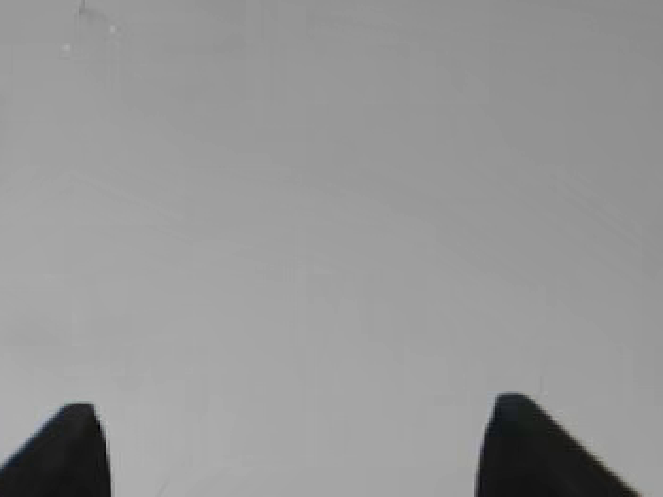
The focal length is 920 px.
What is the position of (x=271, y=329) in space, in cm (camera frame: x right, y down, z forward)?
(-2.3, 3.0, 34.3)

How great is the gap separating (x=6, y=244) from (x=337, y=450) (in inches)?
5.89

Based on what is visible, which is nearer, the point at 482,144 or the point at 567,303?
the point at 567,303

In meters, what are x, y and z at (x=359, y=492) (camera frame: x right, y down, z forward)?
(0.010, 0.083, 0.313)

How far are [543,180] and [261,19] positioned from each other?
14.6cm

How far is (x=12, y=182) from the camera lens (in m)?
0.369

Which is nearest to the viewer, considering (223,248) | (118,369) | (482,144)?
(118,369)

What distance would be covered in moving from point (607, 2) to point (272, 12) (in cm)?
15.7

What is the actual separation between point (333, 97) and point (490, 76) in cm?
7.1

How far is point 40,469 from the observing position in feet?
0.315

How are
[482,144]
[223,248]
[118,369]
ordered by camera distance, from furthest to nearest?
[482,144] > [223,248] > [118,369]

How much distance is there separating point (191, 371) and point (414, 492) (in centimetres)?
9.0

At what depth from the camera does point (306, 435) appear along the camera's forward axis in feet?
1.058

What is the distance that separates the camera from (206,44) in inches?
16.32

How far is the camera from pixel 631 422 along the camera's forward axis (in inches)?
13.10

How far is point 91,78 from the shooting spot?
0.400 meters

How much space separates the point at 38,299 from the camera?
0.343 metres

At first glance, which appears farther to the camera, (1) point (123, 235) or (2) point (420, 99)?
(2) point (420, 99)

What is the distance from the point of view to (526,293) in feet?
1.175

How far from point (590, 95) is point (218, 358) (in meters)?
0.203

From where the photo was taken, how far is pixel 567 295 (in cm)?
35.9

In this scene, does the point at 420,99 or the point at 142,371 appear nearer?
the point at 142,371

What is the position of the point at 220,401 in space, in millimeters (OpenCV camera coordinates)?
(-40, 54, 326)
